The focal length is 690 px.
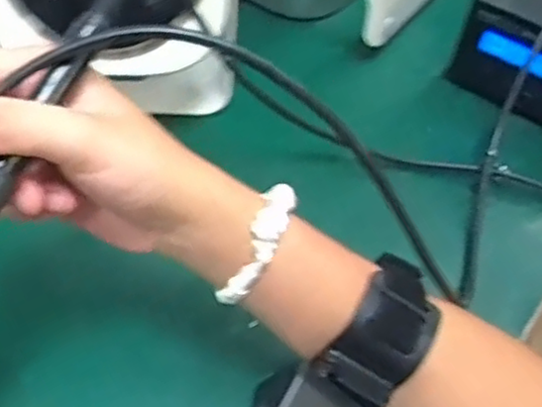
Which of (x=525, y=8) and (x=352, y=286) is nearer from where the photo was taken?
(x=352, y=286)

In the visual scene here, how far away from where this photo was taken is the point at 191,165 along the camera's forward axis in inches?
11.12

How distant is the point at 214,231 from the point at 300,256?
45 millimetres

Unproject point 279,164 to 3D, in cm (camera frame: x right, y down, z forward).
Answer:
(0.6, -2.7, 48.8)

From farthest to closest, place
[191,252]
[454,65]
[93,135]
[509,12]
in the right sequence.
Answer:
1. [454,65]
2. [509,12]
3. [191,252]
4. [93,135]

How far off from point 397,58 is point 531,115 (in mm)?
113

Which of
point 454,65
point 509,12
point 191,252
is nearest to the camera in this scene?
point 191,252

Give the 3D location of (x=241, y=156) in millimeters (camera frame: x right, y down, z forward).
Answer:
(-21, -33, 496)

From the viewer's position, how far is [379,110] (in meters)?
0.540

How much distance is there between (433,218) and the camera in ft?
1.510

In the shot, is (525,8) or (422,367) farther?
(525,8)

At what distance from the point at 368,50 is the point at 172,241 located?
0.321m

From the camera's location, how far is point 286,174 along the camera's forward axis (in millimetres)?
489

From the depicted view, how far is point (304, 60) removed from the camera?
1.827ft

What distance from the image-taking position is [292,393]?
0.277 metres

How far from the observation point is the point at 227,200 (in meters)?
0.283

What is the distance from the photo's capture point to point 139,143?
0.267 meters

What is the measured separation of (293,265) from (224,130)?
20.8 cm

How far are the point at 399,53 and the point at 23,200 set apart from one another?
1.250ft

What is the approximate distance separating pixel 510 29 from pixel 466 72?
56 mm

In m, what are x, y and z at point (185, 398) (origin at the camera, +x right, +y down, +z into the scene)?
(-0.043, 0.099, 0.349)

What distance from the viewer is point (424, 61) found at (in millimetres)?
559

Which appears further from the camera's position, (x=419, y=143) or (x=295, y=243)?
(x=419, y=143)
